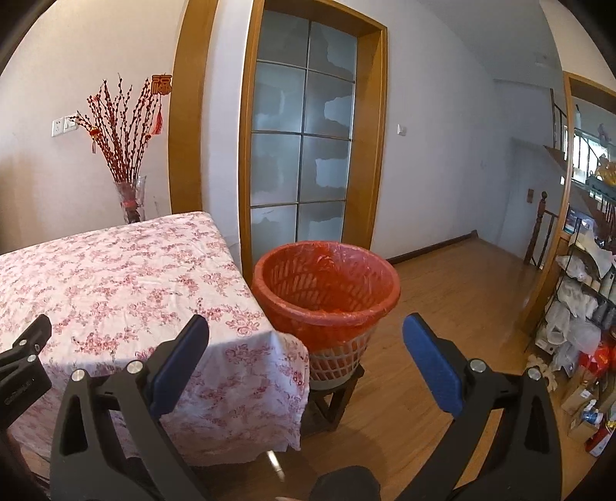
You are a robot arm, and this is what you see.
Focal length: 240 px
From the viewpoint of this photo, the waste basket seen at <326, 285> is 61 cm away.
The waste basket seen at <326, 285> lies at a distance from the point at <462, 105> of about 288 cm.
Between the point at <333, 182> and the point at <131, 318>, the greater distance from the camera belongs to the point at <333, 182>.
